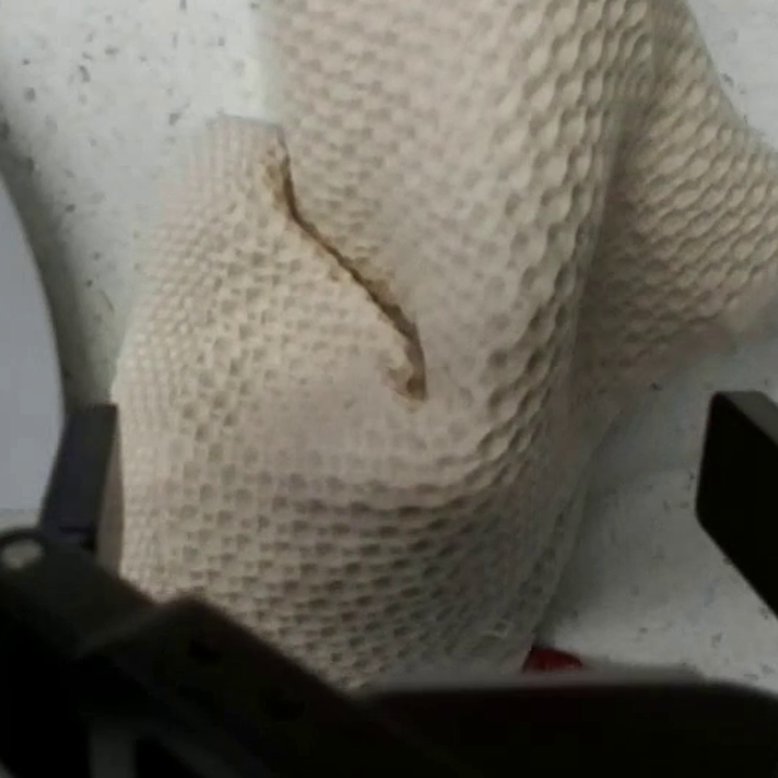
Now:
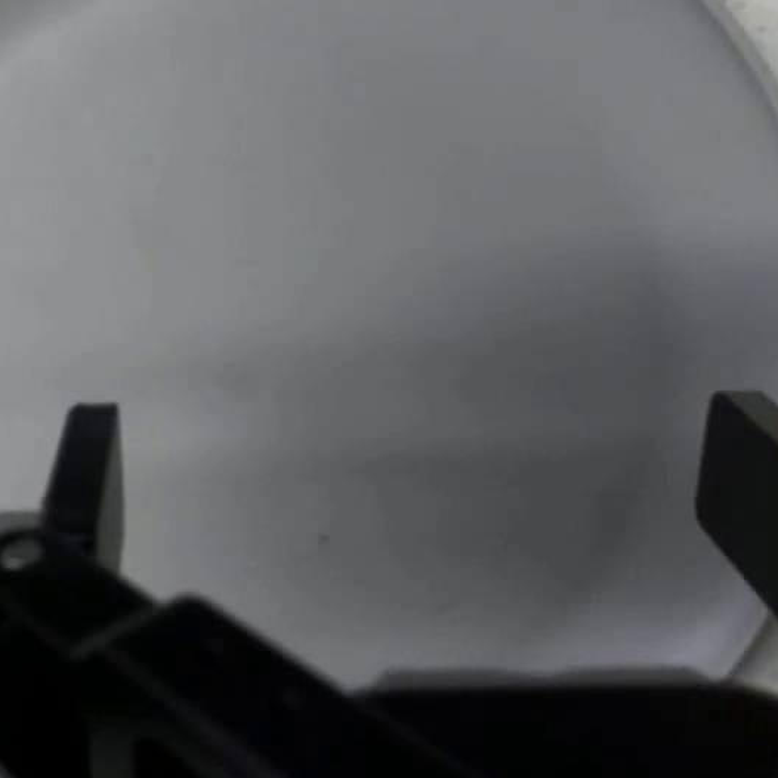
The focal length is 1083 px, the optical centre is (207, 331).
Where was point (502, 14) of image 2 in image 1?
out of view
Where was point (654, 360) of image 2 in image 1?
out of view
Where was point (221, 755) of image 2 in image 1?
on the gripper
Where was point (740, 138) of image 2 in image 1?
out of view
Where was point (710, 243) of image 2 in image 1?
out of view
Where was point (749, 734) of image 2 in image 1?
on the gripper
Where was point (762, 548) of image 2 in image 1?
on the gripper
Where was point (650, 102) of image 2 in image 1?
out of view
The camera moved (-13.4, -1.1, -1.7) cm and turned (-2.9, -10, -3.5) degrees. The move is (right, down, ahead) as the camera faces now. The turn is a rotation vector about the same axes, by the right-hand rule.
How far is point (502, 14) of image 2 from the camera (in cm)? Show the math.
Match in image 1: out of view, so can't triangulate
Depth by eye: about 24.2 cm
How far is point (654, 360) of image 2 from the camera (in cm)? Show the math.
Match in image 1: out of view, so can't triangulate
Depth by eye: about 25.9 cm
